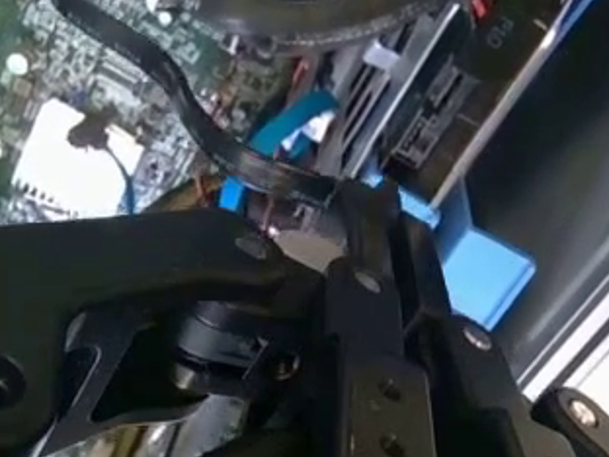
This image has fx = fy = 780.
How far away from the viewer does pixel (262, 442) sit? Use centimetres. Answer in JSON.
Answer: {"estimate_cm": 8.7}
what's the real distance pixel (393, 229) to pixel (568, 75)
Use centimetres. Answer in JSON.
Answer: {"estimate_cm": 16.4}
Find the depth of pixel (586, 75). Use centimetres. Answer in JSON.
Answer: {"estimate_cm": 27.1}
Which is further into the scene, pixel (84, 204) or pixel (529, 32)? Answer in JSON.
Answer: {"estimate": "pixel (84, 204)"}
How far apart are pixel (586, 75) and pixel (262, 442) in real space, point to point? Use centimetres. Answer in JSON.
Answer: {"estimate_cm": 22.6}
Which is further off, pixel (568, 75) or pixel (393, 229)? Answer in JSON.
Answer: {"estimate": "pixel (568, 75)"}
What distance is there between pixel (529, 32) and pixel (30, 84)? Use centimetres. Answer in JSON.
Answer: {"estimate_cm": 22.8}
